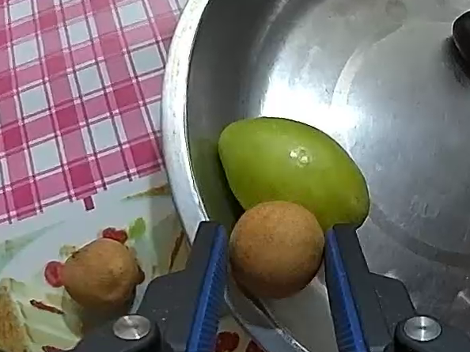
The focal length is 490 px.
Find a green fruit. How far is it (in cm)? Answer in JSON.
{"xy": [272, 159], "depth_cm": 14.9}
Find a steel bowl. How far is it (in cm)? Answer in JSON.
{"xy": [321, 20], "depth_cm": 21.1}
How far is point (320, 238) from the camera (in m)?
0.128
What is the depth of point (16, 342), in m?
0.148
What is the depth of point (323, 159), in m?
0.149
